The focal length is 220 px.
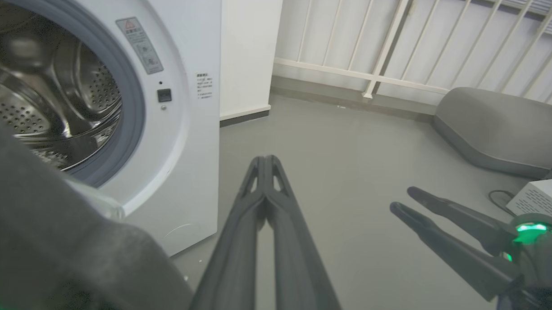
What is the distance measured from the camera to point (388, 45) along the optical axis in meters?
1.360

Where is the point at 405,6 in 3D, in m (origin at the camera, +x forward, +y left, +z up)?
(1.216, -0.741, 0.851)

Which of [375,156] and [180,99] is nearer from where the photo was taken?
[180,99]

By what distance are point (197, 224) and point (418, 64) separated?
161.1 centimetres

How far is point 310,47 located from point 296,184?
1.087m

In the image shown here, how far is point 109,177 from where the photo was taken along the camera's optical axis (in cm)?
39.9

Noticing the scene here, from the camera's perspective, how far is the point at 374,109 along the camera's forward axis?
1547 millimetres

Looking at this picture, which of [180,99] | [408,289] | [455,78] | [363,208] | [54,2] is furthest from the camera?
[455,78]

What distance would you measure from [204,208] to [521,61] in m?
1.946

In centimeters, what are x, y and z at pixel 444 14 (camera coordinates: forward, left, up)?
(122.5, -98.1, 82.3)

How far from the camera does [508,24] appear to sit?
117.7cm

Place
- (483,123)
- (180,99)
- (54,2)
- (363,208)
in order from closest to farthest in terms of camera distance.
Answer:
(54,2), (180,99), (363,208), (483,123)

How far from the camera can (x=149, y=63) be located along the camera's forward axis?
33.8 centimetres

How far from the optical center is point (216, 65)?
387 millimetres

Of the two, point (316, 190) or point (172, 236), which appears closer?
point (172, 236)

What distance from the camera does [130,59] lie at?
320 millimetres

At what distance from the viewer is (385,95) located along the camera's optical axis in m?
1.620

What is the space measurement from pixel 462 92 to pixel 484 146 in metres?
0.352

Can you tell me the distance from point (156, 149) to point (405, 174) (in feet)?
3.577

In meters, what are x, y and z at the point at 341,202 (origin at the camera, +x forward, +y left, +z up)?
(0.897, -0.262, -0.191)

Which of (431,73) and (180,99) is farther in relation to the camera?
(431,73)

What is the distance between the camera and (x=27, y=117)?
0.525 meters

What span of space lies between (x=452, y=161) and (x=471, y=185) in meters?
0.185
